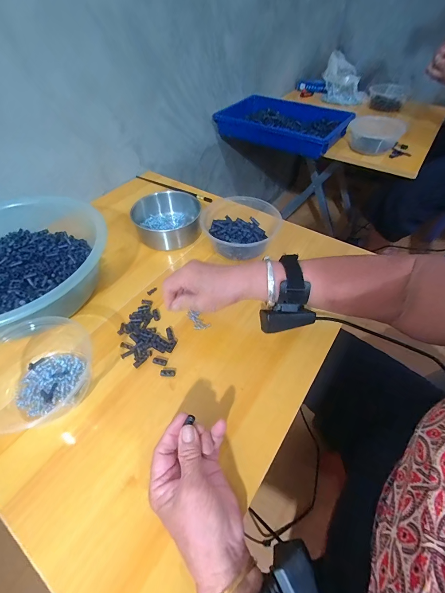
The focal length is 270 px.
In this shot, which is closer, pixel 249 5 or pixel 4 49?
pixel 4 49

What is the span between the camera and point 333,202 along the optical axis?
1.29 m

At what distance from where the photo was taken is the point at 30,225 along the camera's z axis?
1.621 feet

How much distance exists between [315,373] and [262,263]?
16.3 cm

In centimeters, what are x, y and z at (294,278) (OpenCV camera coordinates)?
(8.4, -2.1, 31.5)

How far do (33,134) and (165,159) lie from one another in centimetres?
30.4

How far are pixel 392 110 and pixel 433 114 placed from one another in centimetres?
10.9

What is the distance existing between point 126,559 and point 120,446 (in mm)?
94

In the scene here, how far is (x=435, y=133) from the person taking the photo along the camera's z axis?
714 millimetres

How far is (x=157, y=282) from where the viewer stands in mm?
448

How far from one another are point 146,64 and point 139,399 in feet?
2.12

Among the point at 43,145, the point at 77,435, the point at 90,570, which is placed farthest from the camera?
the point at 43,145

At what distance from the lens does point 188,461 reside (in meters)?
0.24

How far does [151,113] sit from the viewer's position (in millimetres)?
617

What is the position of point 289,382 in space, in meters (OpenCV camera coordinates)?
(0.086, 0.110, 0.350)

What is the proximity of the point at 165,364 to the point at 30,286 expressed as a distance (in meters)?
0.25

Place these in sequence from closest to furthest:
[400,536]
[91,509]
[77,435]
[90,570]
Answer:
1. [400,536]
2. [90,570]
3. [91,509]
4. [77,435]

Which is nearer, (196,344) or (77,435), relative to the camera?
(77,435)

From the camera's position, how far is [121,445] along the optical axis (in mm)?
304

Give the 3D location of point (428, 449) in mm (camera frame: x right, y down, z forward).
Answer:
(162, 120, 214)

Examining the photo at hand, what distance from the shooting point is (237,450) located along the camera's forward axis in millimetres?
298

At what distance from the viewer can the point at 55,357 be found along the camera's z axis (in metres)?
0.36

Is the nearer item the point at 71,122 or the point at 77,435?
the point at 77,435
